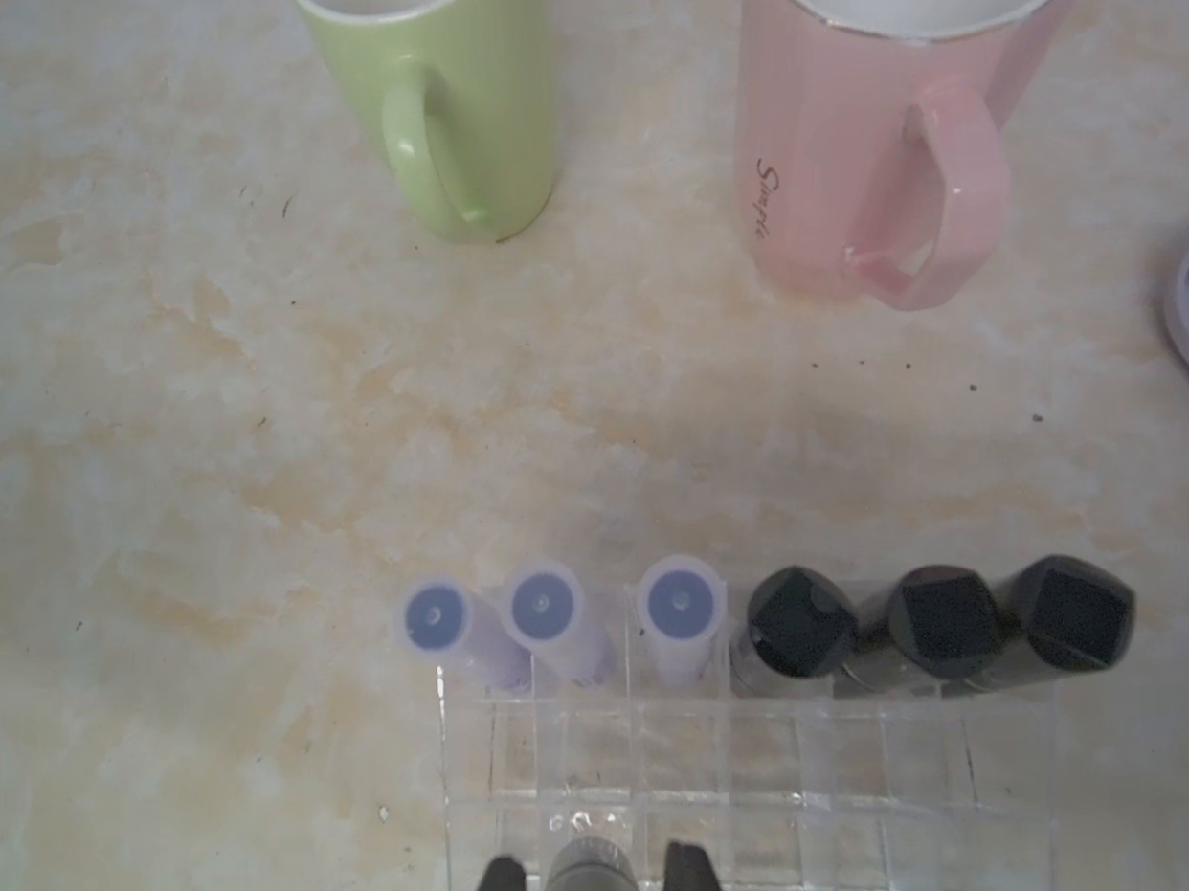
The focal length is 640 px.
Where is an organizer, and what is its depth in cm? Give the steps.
Location: (866, 812)
Edge pixels: (445, 810), (1053, 810)
Size in pixels = 1053 - 445 = 608 px
Physical size ≈ 18.8 cm
Depth = focal length · physical size / size in pixels = 640 · 18.8 / 608 = 19.8 cm
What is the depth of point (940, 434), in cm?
22.9
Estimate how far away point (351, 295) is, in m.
0.284
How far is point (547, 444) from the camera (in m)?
0.249
